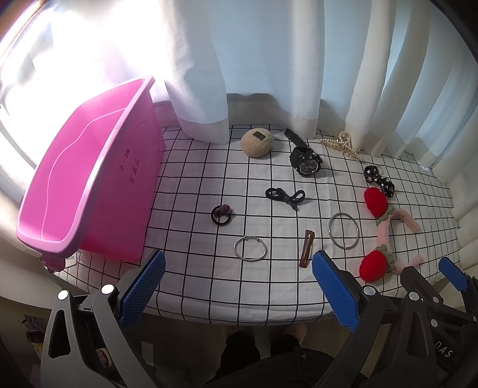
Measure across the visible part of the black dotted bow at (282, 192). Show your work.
True size ~ 6.5 cm
Opposite edges: (270, 187), (301, 201)
Size in the image = sqrt((301 - 270)**2 + (201 - 187)**2) = 34 px
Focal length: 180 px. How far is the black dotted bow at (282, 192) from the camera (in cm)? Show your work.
Distance from the camera = focal length * true size / size in the image = 180 * 6.5 / 34 = 34.4 cm
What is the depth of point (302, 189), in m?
0.35
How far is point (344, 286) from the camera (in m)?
0.07
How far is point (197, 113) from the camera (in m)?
0.34
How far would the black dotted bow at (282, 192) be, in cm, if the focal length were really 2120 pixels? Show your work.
Distance from the camera = focal length * true size / size in the image = 2120 * 6.5 / 34 = 405.3 cm
